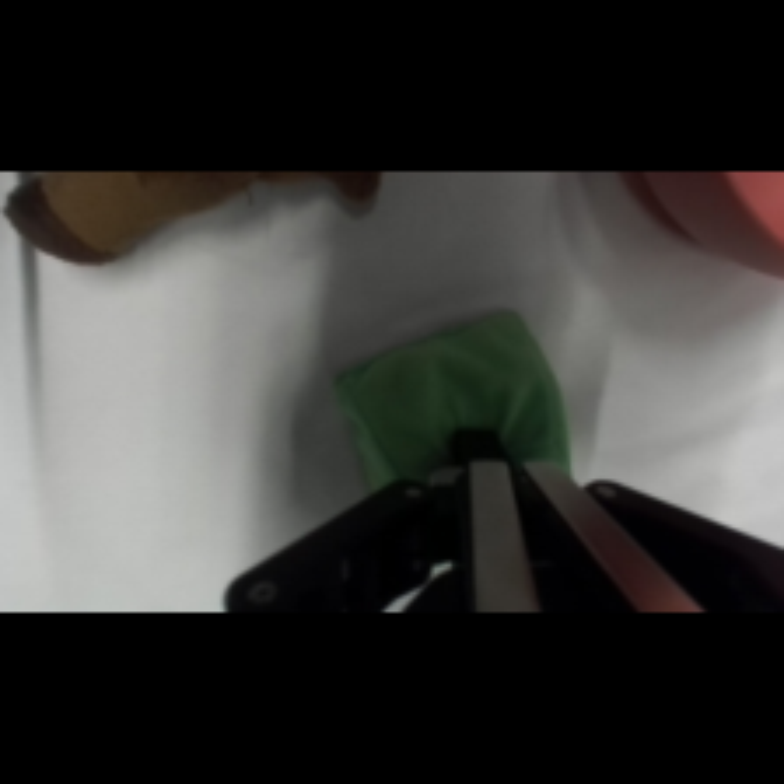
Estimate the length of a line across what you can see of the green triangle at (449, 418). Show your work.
Actual size ≈ 7.9 cm
Edge pixels: (359, 448), (555, 383)
Size in pixels = sqrt((555 - 359)^2 + (448 - 383)^2) = 206 px
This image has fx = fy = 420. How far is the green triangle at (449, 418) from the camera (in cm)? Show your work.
Depth = focal length * actual size / size in pixels = 420 * 7.9 / 206 = 16.1 cm
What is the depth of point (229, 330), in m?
0.164
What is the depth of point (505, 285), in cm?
17.4
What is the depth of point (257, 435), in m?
0.175
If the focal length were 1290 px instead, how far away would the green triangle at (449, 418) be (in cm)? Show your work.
Depth = focal length * actual size / size in pixels = 1290 * 7.9 / 206 = 49.5 cm
